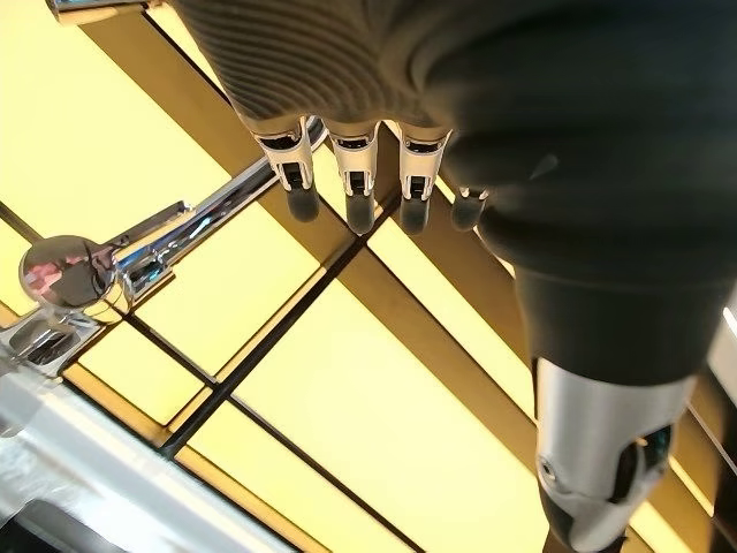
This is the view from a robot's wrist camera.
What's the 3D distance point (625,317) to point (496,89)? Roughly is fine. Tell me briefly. Measured point to point, point (625,317) and point (496,89) are 4 cm apart.
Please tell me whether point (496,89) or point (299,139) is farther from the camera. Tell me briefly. Between point (496,89) and point (299,139), the one lying at greater depth is point (299,139).
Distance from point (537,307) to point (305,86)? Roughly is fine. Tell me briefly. From point (305,86) to point (537,307) it is 6 cm.
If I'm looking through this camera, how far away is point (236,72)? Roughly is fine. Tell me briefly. Looking through the camera, point (236,72) is about 7 cm away.
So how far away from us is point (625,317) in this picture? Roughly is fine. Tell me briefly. The estimated depth of point (625,317) from the camera is 6 cm.
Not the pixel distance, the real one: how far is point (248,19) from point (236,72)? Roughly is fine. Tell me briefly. The distance from point (248,19) to point (236,72) is 1 cm.
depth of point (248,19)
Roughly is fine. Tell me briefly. The distance from the camera to point (248,19) is 6 cm.
